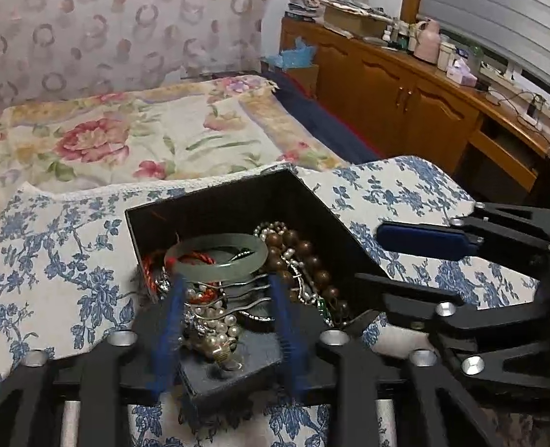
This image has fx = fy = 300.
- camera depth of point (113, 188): 64 cm
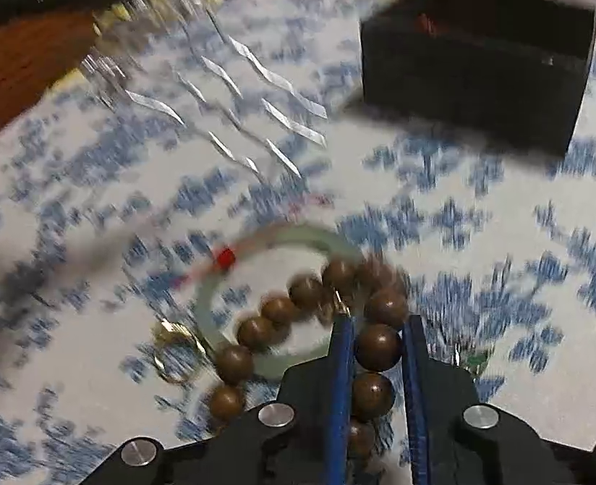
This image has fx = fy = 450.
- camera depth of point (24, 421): 15 cm
